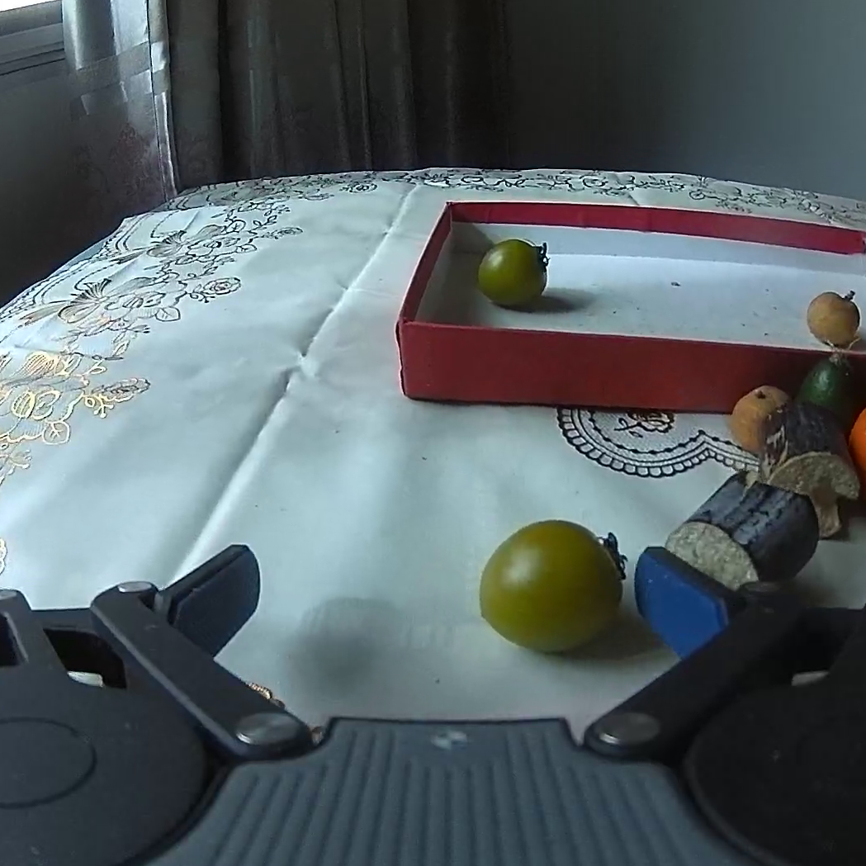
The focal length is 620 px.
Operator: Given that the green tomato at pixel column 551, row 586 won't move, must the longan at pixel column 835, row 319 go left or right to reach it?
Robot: left
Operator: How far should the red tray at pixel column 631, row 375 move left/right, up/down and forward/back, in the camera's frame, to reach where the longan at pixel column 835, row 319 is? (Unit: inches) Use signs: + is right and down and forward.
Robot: 5.2, -1.3, 1.8
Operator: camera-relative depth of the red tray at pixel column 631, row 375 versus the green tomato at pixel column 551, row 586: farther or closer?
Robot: farther
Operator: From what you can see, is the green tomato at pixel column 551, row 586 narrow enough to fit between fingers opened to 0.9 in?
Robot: No
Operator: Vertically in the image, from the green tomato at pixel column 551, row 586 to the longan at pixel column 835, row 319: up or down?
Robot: up
